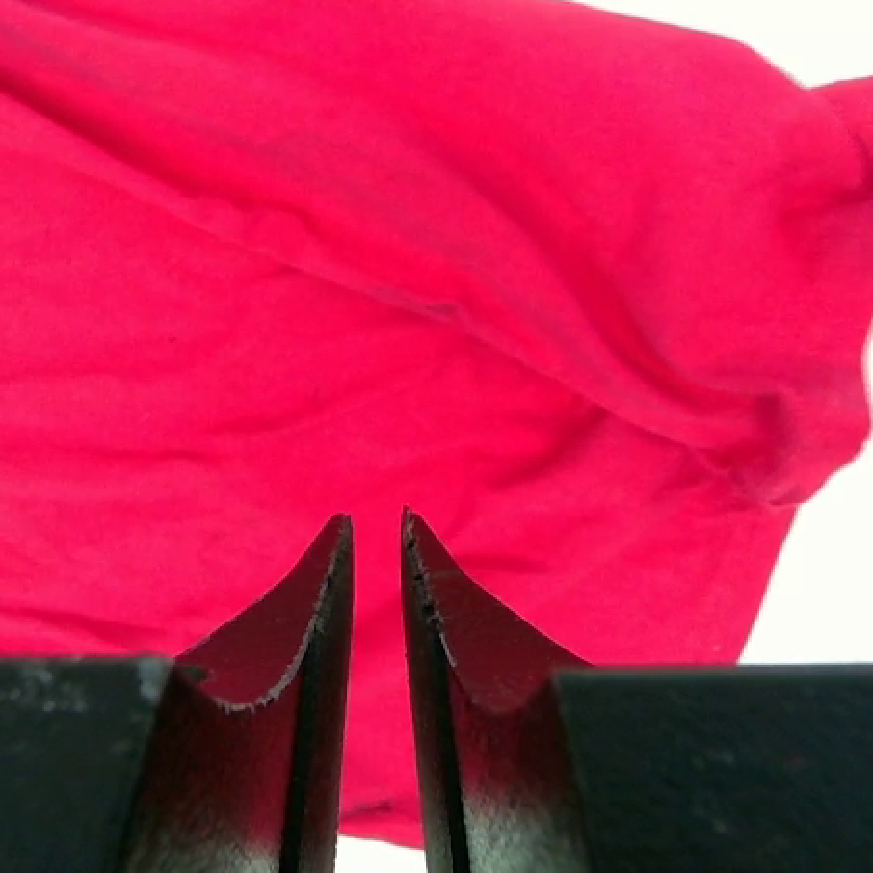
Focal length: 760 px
Question: In 3D, how far are the fingertips from the red fabric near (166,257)?
Answer: Around 14.7 cm.

